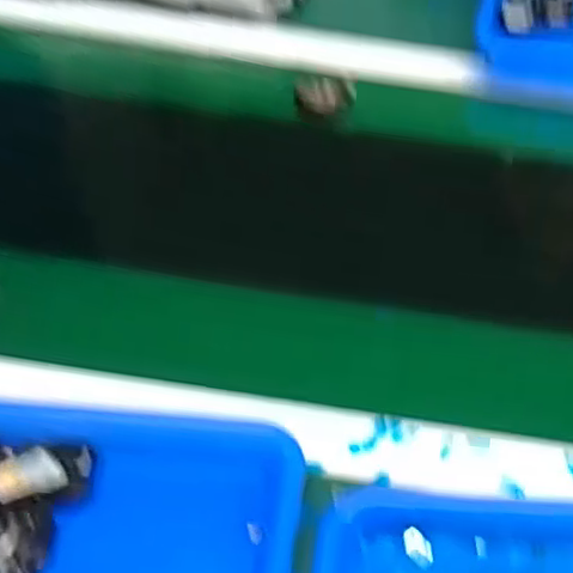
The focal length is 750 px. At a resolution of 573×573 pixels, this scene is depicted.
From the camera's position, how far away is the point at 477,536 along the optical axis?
37.5 cm

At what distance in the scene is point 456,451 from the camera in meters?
0.425

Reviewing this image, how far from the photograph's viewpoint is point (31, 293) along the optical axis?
3.417 ft

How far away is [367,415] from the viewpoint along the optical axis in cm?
44.7

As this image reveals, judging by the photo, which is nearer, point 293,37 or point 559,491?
point 559,491

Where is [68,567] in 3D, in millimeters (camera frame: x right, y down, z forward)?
(-110, 143, 386)

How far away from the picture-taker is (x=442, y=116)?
2.323 ft

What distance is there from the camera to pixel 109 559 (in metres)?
0.388

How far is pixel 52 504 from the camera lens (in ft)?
1.329

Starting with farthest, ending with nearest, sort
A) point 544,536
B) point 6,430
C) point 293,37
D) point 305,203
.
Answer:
point 305,203 → point 293,37 → point 6,430 → point 544,536

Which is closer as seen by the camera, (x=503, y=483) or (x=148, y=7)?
(x=503, y=483)

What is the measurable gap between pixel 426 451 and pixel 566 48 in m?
0.474

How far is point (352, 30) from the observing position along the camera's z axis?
0.788m

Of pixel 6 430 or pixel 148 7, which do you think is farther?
pixel 148 7

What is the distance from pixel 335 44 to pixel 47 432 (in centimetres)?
48.0

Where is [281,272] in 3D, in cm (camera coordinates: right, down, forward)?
(-0.2, -1.5, 110.8)

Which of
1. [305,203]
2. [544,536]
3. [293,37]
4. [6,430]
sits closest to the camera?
[544,536]

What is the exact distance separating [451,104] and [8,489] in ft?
1.636

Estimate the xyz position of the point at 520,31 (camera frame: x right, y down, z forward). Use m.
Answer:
(0.225, -0.237, 0.746)

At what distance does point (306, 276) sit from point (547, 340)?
14.01 inches

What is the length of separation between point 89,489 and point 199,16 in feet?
1.707

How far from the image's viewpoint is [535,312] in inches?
43.70

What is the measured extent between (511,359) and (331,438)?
2.270 feet
